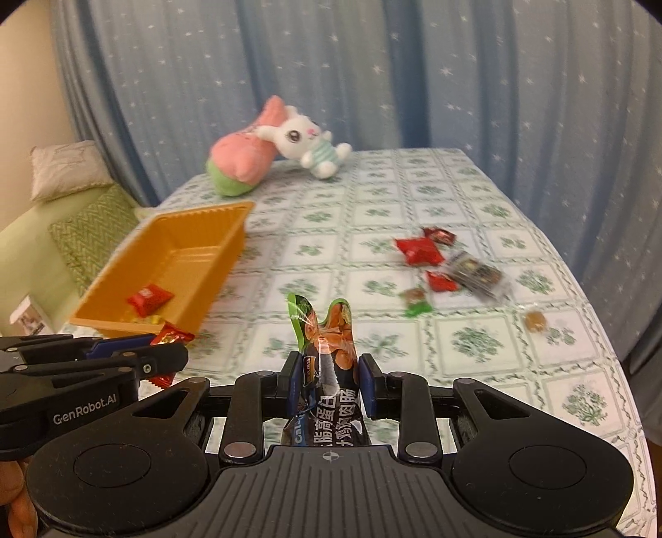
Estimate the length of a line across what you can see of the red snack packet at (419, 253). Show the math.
Actual size ≈ 3.5 cm
Opposite edges: (419, 237), (419, 265)
Apparent size = 265 − 237 = 28 px
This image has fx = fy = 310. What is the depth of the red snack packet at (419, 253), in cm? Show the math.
Distance = focal length × actual size / apparent size = 310 × 3.5 / 28 = 38.8 cm
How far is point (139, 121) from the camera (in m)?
1.052
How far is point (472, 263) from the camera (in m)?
0.341
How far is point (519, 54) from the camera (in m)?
0.509
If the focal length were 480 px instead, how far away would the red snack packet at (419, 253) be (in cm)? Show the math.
Distance = focal length × actual size / apparent size = 480 × 3.5 / 28 = 60.0 cm
